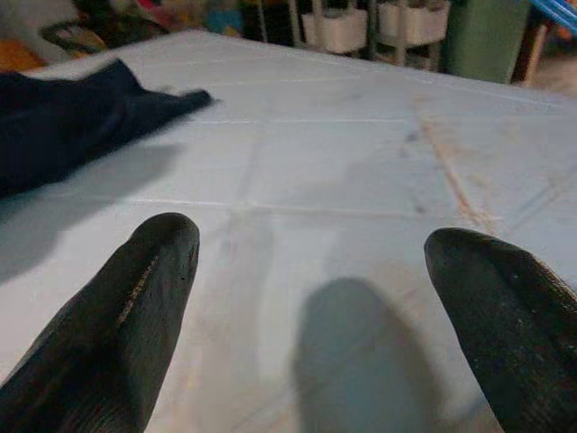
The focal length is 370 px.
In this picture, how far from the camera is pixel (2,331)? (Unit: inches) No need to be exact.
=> Approximately 6 in.
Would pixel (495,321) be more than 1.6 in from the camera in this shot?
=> yes
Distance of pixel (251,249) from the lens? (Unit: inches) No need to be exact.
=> Pixel (251,249) sits about 7 in away.
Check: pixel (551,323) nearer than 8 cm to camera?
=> yes
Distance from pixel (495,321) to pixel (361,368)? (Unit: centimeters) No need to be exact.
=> About 6 cm, straight-line.
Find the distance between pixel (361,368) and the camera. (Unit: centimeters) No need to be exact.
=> Depth: 12 cm.
